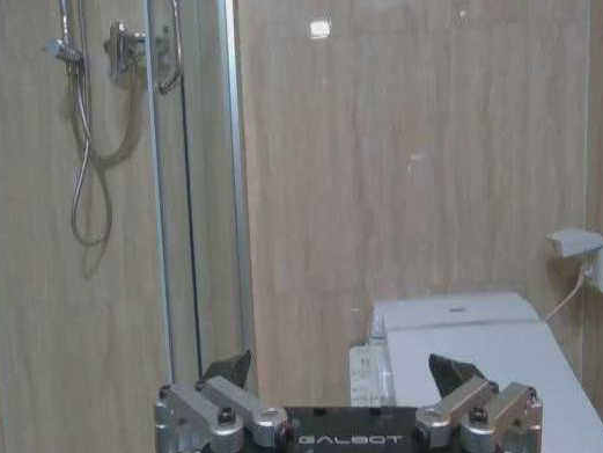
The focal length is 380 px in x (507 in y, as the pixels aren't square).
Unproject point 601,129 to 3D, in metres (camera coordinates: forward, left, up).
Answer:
(1.091, -0.917, 0.224)

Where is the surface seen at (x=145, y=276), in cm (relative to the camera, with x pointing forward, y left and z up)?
(122.8, 50.1, -12.2)

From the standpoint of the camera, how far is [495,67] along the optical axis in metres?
1.133

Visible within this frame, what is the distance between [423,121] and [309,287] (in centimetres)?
53.1

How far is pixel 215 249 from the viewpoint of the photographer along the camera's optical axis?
105.5cm

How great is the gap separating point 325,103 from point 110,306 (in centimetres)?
84.7

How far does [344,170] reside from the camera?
118.8 cm

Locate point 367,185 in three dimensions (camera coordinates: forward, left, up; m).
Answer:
(1.181, -0.207, 0.095)

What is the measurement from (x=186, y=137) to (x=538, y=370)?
2.808 feet

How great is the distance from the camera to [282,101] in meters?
1.203

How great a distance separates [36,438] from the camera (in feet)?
4.174

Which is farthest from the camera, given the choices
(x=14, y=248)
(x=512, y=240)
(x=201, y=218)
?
(x=14, y=248)

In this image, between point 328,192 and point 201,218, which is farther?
point 328,192

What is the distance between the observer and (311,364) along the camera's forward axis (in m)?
1.180

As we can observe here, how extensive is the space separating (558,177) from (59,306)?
1.618 metres

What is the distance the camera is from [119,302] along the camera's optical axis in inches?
48.77

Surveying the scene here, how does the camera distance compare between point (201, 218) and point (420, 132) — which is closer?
point (201, 218)

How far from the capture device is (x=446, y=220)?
3.787 feet

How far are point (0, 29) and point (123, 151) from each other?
48.8 centimetres

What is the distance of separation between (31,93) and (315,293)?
3.349 ft

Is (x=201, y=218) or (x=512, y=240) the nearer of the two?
(x=201, y=218)

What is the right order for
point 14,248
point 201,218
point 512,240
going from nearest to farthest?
1. point 201,218
2. point 512,240
3. point 14,248

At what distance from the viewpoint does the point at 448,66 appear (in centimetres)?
114.9
